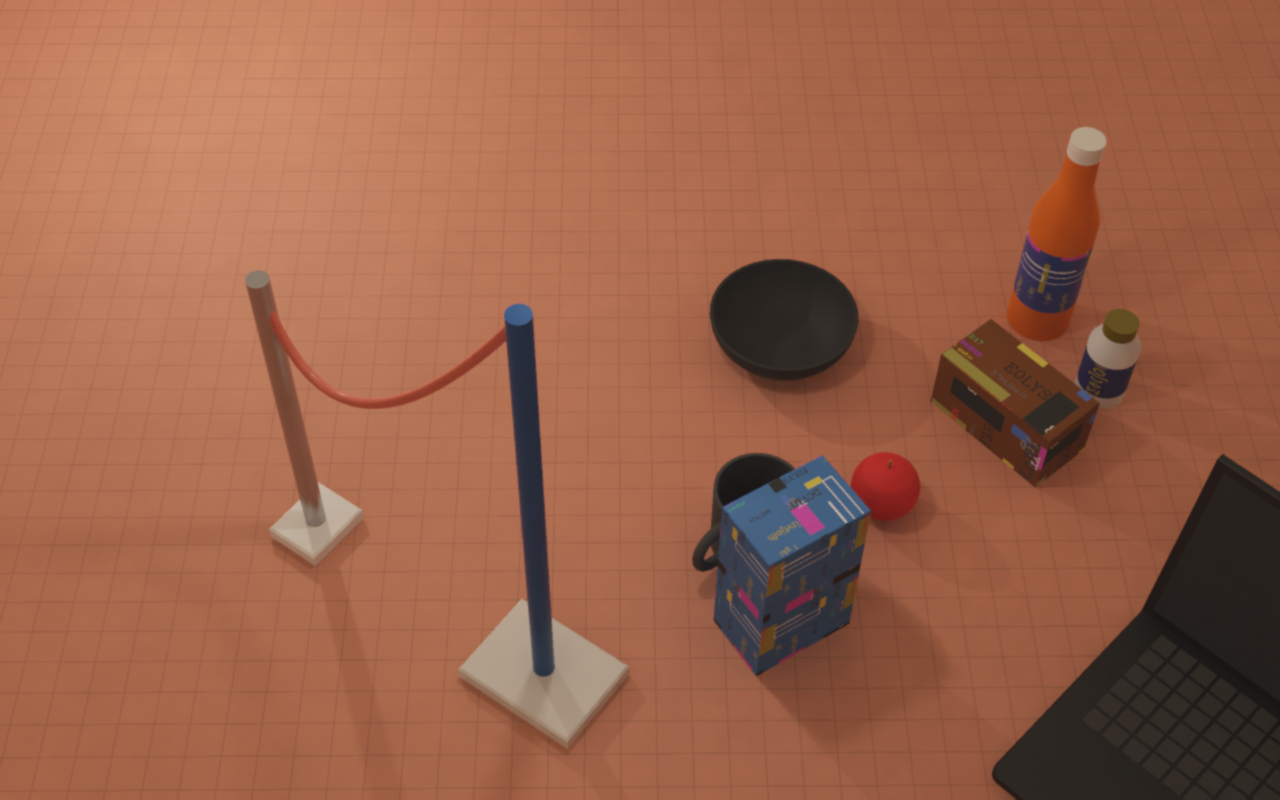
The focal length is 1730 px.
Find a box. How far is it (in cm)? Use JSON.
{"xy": [1013, 402], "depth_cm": 150.9}
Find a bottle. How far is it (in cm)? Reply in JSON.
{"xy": [1058, 244], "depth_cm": 154.3}
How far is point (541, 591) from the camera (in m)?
1.299
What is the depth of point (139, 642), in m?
1.433
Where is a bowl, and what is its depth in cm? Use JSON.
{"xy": [783, 318], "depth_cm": 165.4}
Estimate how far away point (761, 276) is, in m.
1.651
